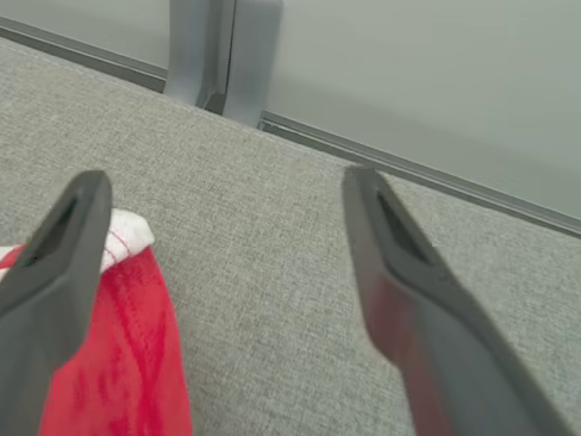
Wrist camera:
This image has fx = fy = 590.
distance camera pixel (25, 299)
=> The camera is 8cm from pixel (25, 299).
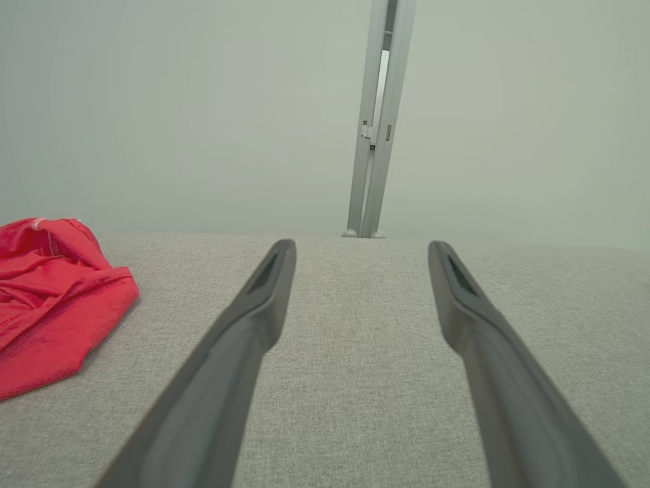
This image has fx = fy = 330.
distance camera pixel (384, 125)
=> The camera is 71cm from pixel (384, 125).
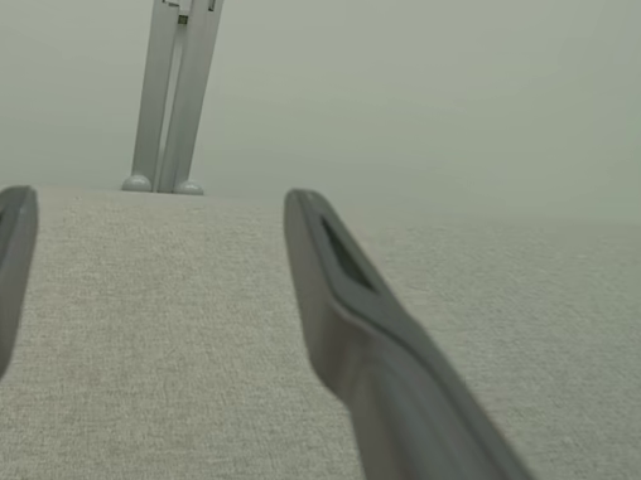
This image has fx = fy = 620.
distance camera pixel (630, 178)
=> The camera is 108cm from pixel (630, 178).
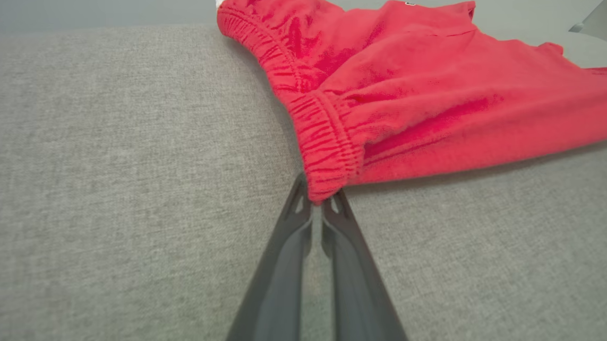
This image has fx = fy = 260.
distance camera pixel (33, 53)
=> The camera is 15cm from pixel (33, 53).
